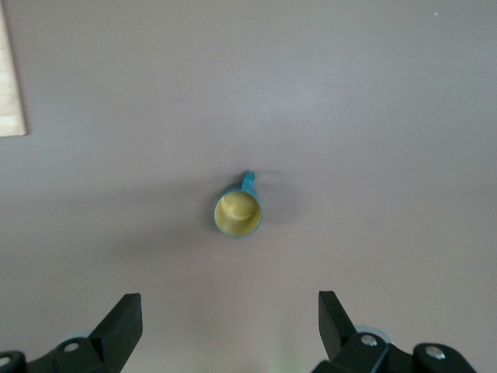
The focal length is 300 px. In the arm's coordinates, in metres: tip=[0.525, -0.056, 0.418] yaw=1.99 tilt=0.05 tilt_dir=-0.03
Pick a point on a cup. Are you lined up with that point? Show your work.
Cup: at (238, 206)
Going straight down, the gripper lands at: (246, 186)
Error right in the image ~ -0.017 m
Error up in the image ~ -0.044 m
Image right, in the arm's axes = (cos(yaw), sin(yaw)) = (cos(1.99), sin(1.99)) = (-0.407, 0.913)
Image up, in the arm's axes = (-sin(yaw), cos(yaw)) = (-0.913, -0.407)
Move = error right * image right + error up * image up = -0.017 * (-0.407, 0.913) + (-0.044) * (-0.913, -0.407) = (0.047, 0.002) m
Goal = tip + move = (0.525, -0.056) + (0.047, 0.002) = (0.572, -0.054) m
Distance to move = sqrt(0.047**2 + 0.002**2) = 0.047 m
Lined up (within 0.02 m)? 0.047 >= 0.02, so no
